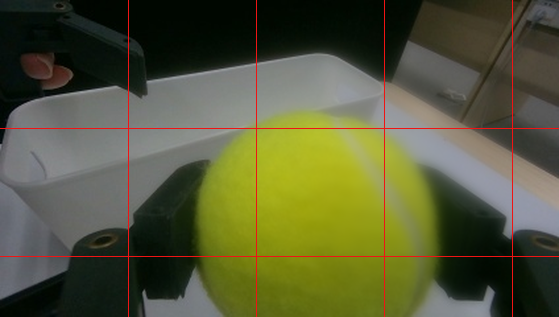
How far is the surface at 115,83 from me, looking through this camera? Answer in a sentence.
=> The surface at 115,83 is at a depth of 136 millimeters.
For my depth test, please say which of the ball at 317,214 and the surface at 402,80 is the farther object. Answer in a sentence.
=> From the camera's viewpoint, the farther of the ball at 317,214 and the surface at 402,80 is the surface at 402,80.
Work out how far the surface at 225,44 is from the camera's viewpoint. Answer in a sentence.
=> The estimated depth of the surface at 225,44 from the camera is 1036 millimeters.
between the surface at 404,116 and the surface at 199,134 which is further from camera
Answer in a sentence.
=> Of the pair the surface at 404,116 and the surface at 199,134, the one farther out is the surface at 404,116.
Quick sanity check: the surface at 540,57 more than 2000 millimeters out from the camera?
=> Nope
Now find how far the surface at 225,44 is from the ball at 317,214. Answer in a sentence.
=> In the real scene, the ball at 317,214 and the surface at 225,44 are separated by 1092 millimeters, point to point.
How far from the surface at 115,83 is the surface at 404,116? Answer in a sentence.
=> The actual distance between the surface at 404,116 and the surface at 115,83 is close to 376 millimeters.
